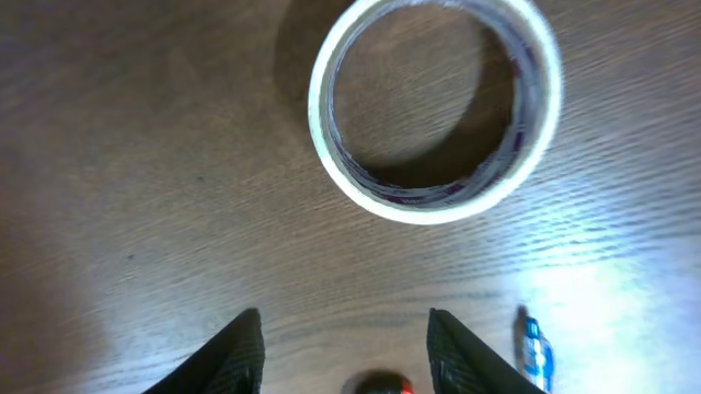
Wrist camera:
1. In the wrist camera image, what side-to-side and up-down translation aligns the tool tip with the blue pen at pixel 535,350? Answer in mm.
right 100 millimetres, down 82 millimetres
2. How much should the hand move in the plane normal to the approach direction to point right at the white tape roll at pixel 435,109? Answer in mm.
right 37 millimetres, up 41 millimetres
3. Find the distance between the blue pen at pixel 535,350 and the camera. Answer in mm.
approx. 188 millimetres
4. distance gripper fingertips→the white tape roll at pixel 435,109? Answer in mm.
approx. 99 millimetres
